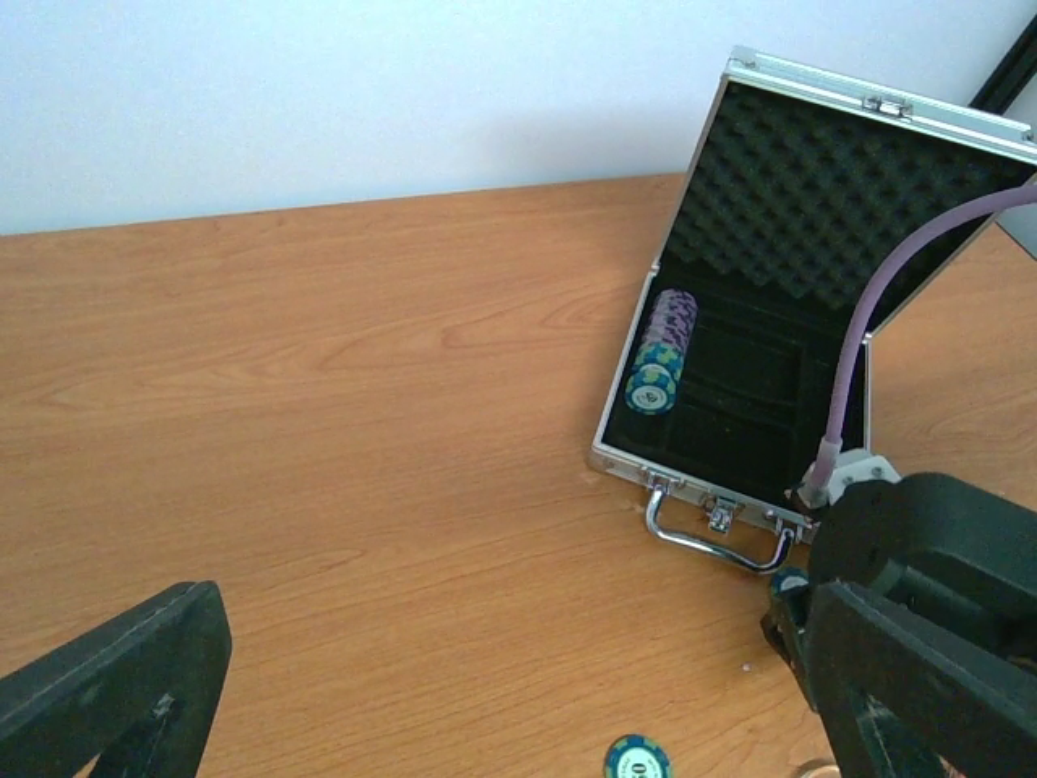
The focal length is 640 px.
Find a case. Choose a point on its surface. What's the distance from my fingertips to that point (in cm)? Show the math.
Where the fingertips would meet: pixel (517, 621), depth ≈ 9.5 cm
Case: pixel (819, 166), depth ≈ 43.3 cm
Ahead = object depth - fingertip depth = 43.3 - 9.5 = 33.8 cm
Right of the fingertips ≈ 21.1 cm
Down from the fingertips ≈ -19.1 cm
Distance = √(ahead² + right² + down²) = √(33.8² + 21.1² + (-19.1)²) = 44.2 cm
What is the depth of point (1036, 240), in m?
0.758
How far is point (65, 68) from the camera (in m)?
0.481
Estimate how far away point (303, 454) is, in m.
0.470
